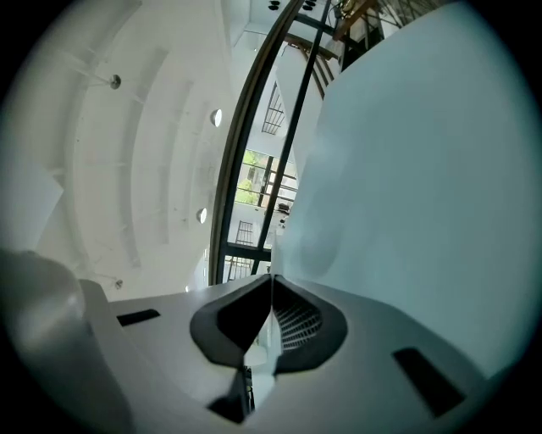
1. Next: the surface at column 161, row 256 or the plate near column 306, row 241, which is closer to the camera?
The plate near column 306, row 241
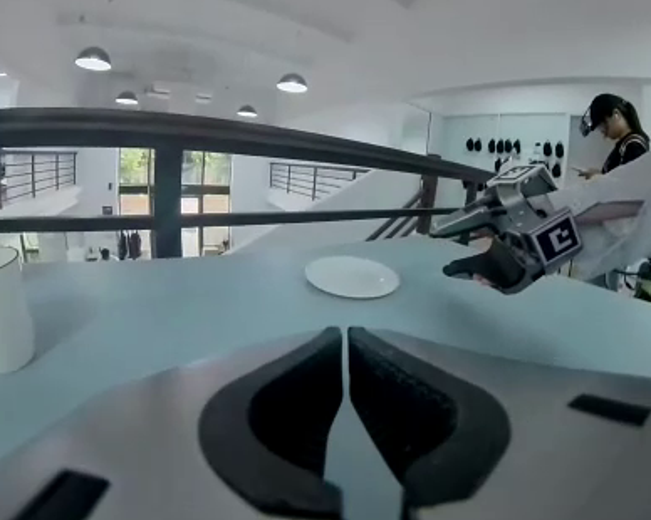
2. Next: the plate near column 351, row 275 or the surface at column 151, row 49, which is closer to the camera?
The plate near column 351, row 275
